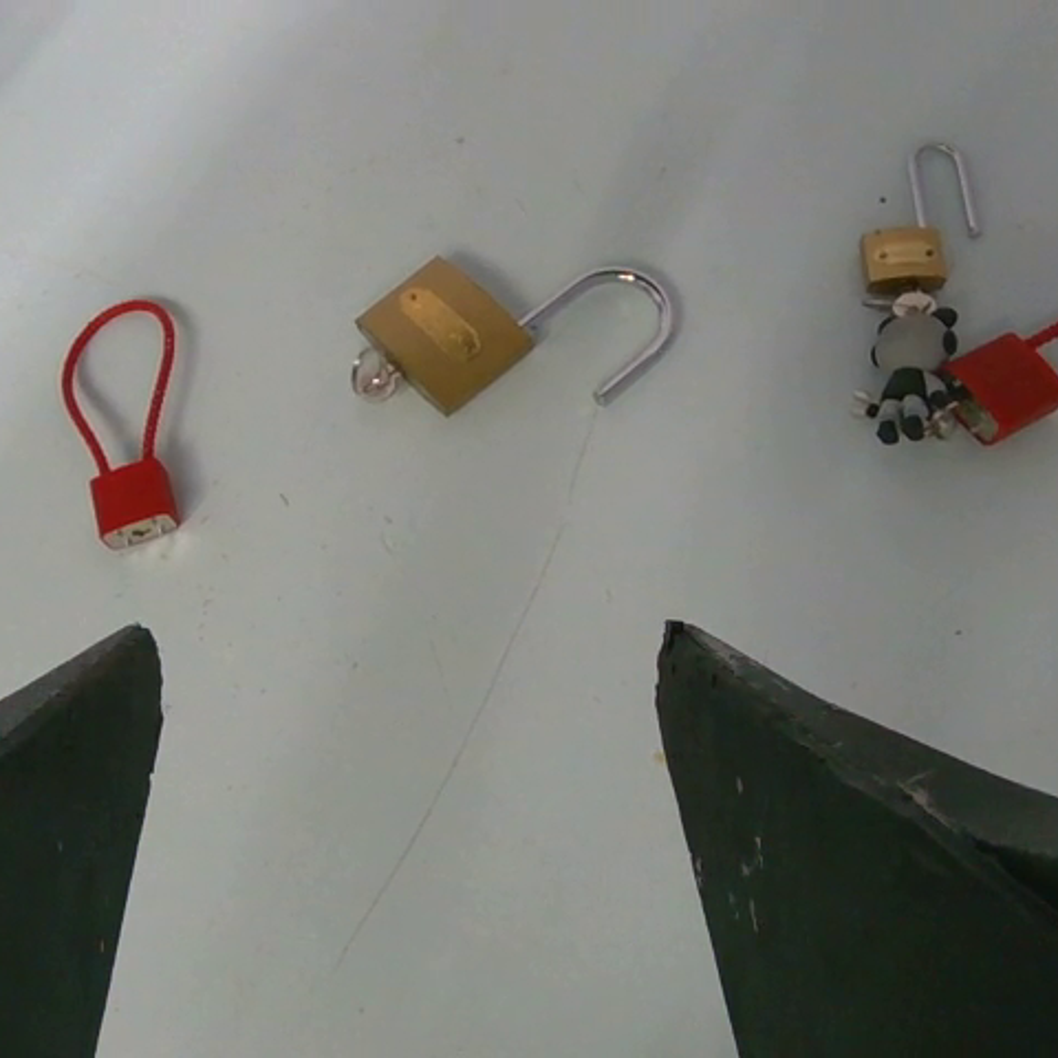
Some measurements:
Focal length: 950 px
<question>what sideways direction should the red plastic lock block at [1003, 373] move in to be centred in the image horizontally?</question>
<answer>left</answer>
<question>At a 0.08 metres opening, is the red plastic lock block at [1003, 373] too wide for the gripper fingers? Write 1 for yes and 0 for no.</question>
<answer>0</answer>
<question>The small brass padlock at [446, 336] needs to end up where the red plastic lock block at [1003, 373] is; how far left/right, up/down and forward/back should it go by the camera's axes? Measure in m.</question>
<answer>right 0.206, down 0.026, back 0.064</answer>
